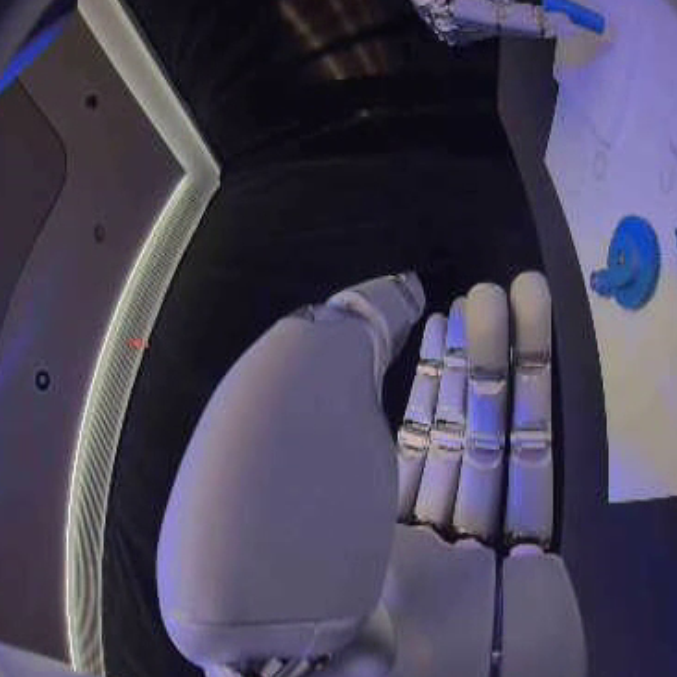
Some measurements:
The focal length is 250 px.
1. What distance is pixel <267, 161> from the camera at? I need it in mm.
1300 mm
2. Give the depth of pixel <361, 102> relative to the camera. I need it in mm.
1022 mm
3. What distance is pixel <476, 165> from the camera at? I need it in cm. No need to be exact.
76 cm
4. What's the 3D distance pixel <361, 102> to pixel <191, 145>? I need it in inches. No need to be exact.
39 in
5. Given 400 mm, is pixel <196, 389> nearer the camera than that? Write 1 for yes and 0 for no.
0
